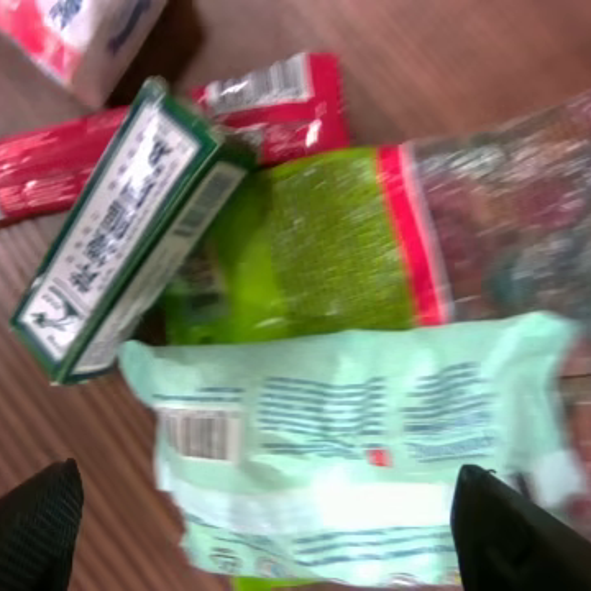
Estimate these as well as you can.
| the small green box seen at [169, 171] grip opening | 3.5 cm |
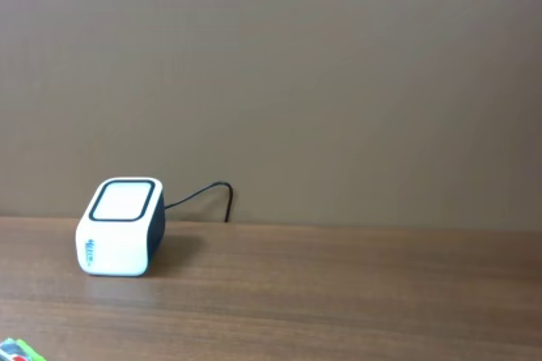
| the white barcode scanner seen at [122, 223] grip opening | 10.3 cm |
